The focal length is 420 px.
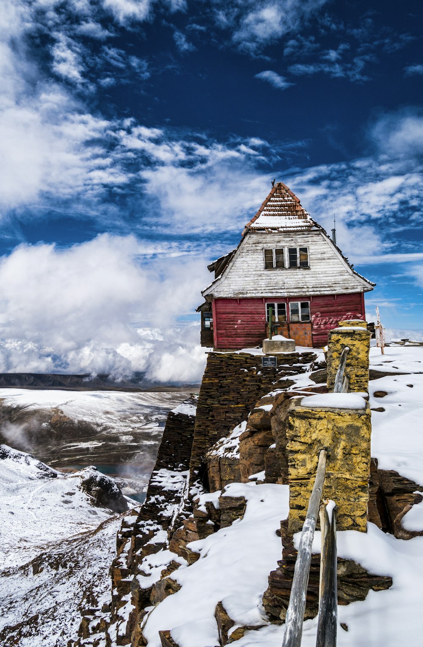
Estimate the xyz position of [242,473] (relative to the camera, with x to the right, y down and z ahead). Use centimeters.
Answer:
(82, 397, 1106)

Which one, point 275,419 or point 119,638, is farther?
point 119,638

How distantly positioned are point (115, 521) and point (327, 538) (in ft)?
144

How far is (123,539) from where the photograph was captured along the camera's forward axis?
19297 mm

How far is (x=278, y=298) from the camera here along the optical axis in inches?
869

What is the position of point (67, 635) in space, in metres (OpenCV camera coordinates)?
(-8.31, 17.96, 24.08)

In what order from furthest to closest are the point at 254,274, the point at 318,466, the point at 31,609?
the point at 31,609, the point at 254,274, the point at 318,466

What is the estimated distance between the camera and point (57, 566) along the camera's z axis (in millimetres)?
34750

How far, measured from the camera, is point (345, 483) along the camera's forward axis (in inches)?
172

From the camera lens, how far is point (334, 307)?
22.0m

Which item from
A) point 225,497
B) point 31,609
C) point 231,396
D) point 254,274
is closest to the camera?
point 225,497

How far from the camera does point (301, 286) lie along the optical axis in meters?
22.0

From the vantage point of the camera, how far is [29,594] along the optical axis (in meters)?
32.0

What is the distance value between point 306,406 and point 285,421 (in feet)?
17.9

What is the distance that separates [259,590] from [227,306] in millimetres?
17200

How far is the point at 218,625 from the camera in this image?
16.1 ft

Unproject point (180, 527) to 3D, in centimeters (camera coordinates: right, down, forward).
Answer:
(-99, 645, 1327)

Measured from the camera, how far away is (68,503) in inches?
2295

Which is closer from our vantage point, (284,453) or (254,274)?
(284,453)

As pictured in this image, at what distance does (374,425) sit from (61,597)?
30.0 m

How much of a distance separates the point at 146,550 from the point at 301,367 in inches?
363

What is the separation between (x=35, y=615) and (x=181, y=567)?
27601mm

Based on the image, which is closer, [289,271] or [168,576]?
[168,576]
